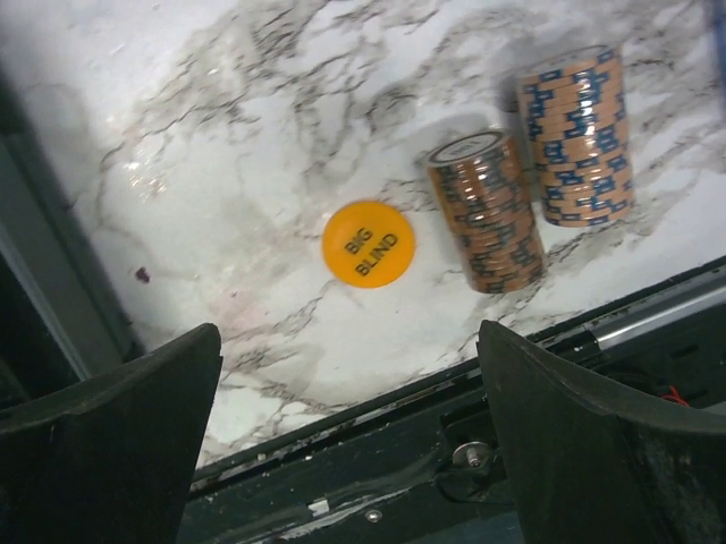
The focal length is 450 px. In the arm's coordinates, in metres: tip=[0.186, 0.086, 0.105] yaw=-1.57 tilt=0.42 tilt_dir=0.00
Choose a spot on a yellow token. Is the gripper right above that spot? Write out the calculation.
Yellow token: pixel (369, 243)
Where the gripper would land: (355, 236)
Offset right in the picture: about 0.007 m
Offset up in the picture: about -0.003 m
Picture right, in the arm's axes = (cos(yaw), sin(yaw)) = (cos(-1.57), sin(-1.57)) = (0.001, -1.000)
Picture up, in the arm's axes = (-sin(yaw), cos(yaw)) = (1.000, 0.001)
Move = offset right * picture right + offset up * picture up = 0.007 * (0.001, -1.000) + (-0.003) * (1.000, 0.001) = (-0.003, -0.007) m
New position = tip + move = (0.186, 0.086) + (-0.003, -0.007) = (0.183, 0.079) m
Distance to move = sqrt((-0.003)^2 + (-0.007)^2) = 0.008 m
Lined up (within 0.02 m)? 0.008 < 0.02, so yes
